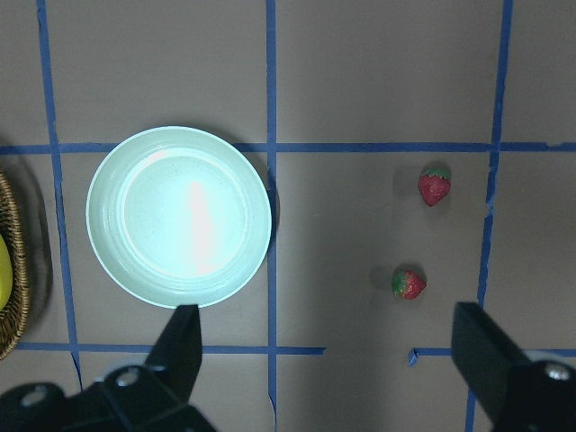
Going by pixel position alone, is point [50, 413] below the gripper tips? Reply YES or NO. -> YES
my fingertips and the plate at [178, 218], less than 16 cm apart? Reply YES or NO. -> NO
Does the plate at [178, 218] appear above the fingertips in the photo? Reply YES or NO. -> YES
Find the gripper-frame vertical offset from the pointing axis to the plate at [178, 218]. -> 2.9 cm down
